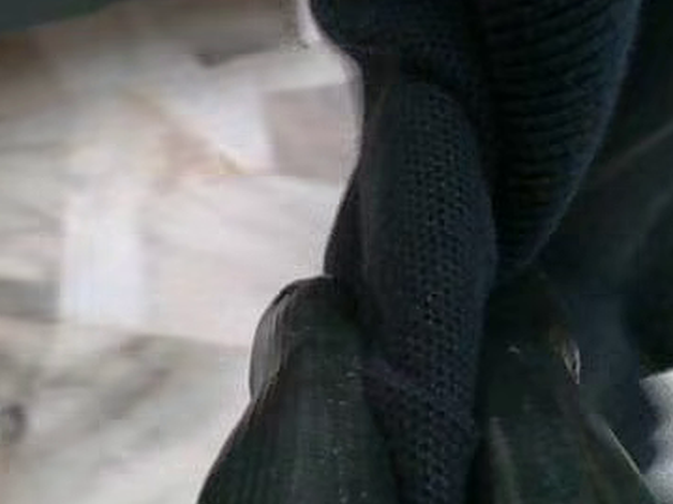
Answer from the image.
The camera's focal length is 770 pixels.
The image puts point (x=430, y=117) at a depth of 69 millimeters.
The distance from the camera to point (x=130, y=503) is 788 millimeters.
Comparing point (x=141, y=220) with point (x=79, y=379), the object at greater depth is point (x=141, y=220).
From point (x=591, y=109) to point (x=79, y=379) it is 885 millimeters.
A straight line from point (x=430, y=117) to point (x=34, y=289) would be 975 millimeters long.
